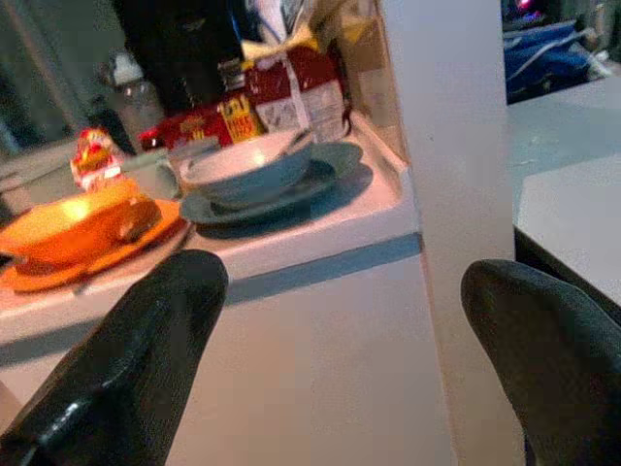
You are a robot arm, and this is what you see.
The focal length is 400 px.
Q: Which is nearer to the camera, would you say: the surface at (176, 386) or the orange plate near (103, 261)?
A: The surface at (176, 386), I think.
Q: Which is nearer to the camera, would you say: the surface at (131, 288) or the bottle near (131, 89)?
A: The surface at (131, 288), I think.
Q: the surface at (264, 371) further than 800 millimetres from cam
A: No.
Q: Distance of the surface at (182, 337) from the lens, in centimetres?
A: Estimated at 8 centimetres.
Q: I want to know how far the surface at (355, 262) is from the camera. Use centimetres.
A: Somewhere near 42 centimetres.
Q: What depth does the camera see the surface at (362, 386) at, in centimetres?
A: 50 centimetres.
